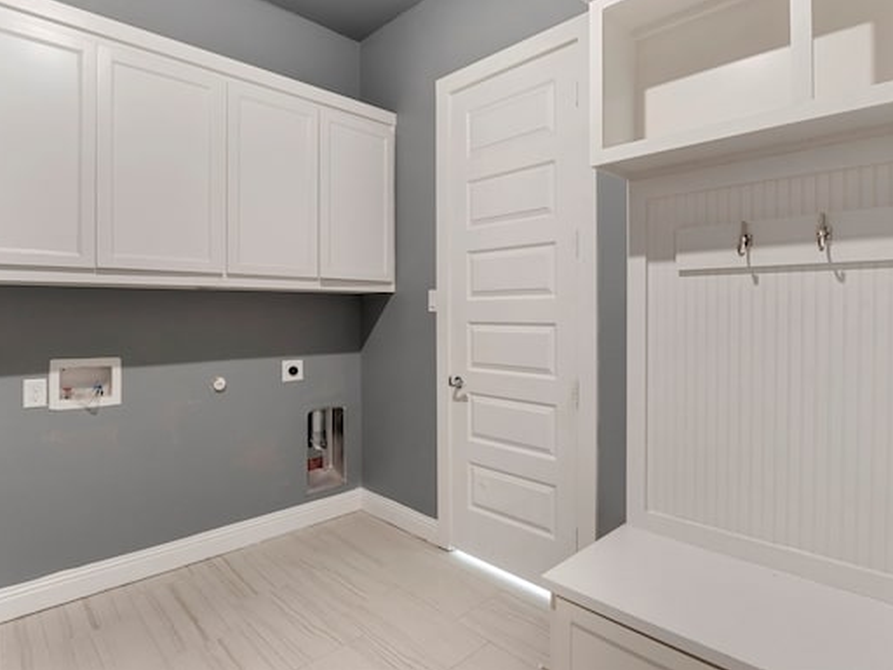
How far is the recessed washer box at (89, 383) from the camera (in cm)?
222.3
